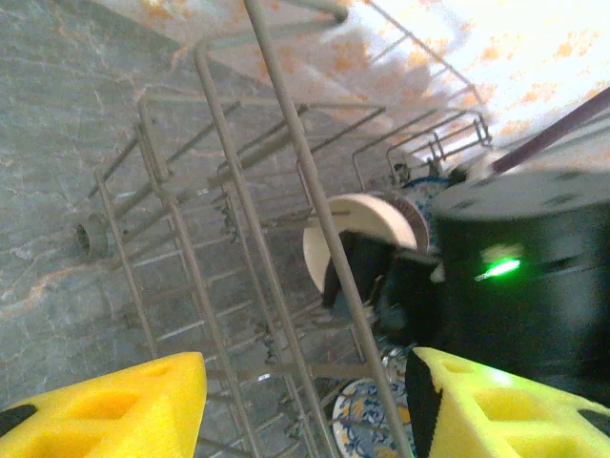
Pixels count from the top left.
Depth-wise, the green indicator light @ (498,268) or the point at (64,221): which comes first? green indicator light @ (498,268)
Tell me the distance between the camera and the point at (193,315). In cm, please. 33.9
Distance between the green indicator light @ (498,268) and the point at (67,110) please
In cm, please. 34.5
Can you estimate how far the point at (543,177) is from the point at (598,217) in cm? 3.6
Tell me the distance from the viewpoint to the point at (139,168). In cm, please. 34.3
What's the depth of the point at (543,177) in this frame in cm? 13.3
